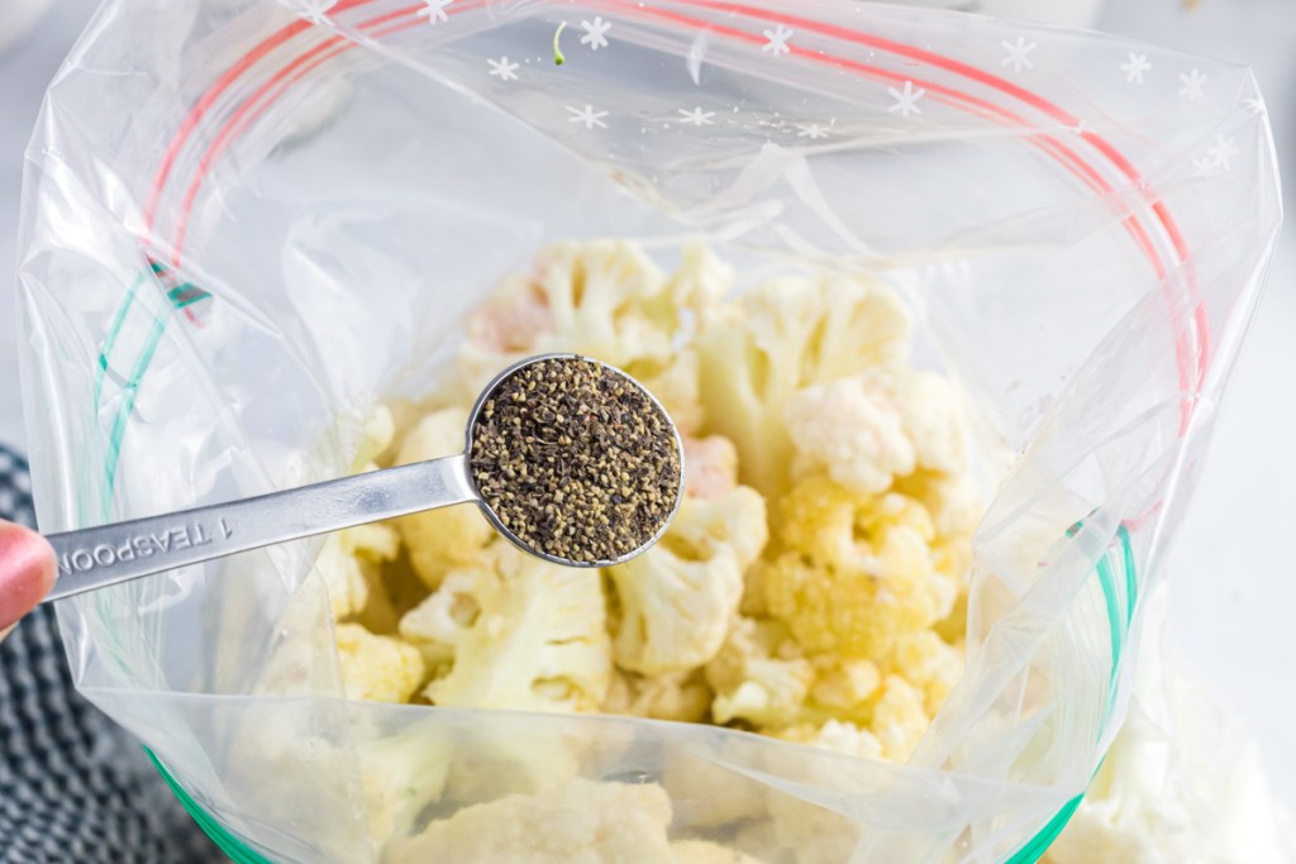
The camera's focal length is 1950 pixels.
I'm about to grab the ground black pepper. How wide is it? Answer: 2.9cm
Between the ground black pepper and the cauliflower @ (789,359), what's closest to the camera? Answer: the ground black pepper
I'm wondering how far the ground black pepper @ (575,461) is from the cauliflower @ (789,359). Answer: 5.8cm
